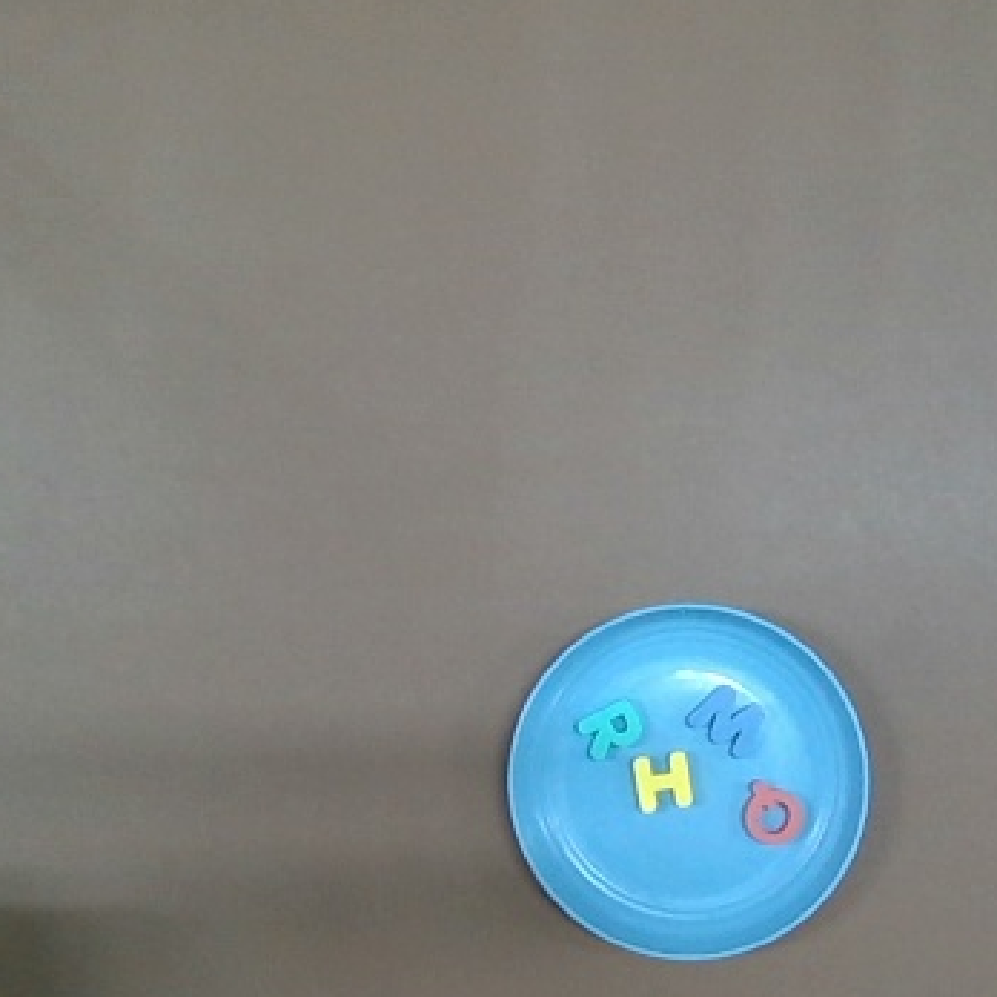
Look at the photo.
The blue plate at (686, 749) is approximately 19.9 centimetres in width.
